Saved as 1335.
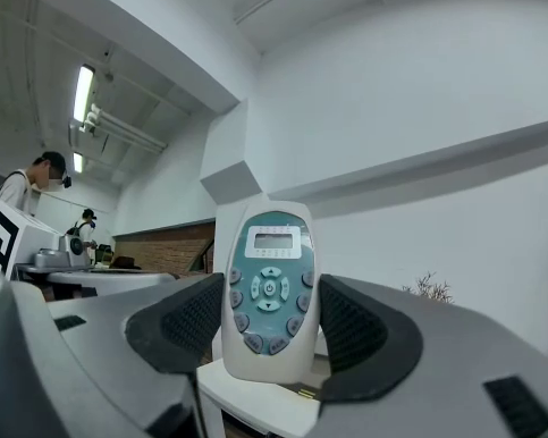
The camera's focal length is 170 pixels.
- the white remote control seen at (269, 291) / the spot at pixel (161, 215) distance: 2182 mm.
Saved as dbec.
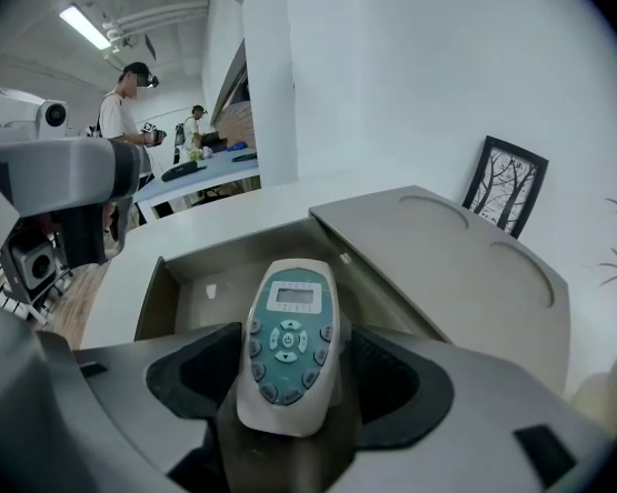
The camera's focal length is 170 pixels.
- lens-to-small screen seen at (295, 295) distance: 94 mm.
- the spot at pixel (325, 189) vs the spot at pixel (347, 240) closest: The spot at pixel (347, 240).
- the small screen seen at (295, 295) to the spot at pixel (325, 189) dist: 304 mm.
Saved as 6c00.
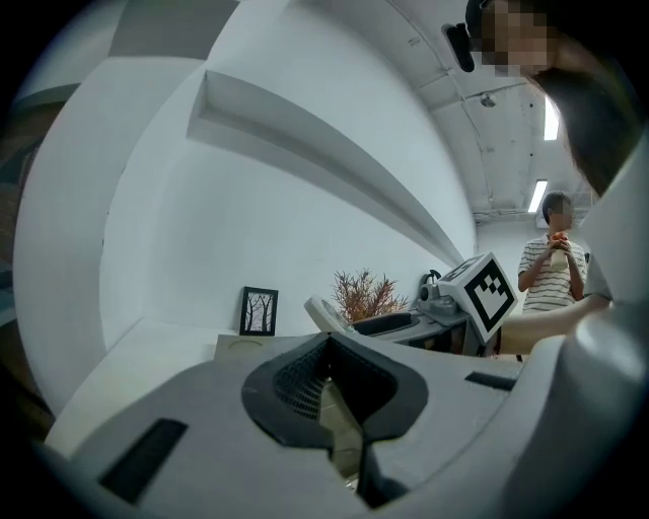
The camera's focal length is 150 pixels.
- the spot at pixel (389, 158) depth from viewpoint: 610 mm.
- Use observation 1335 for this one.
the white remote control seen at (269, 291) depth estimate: 95 mm.
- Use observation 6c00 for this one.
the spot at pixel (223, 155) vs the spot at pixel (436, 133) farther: The spot at pixel (436, 133).
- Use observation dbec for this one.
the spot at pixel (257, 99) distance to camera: 462 mm.
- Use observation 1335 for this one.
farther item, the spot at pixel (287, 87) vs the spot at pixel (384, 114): The spot at pixel (287, 87).
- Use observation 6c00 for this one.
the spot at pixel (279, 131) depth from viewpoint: 462 mm.
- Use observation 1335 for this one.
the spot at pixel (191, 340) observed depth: 69 mm.
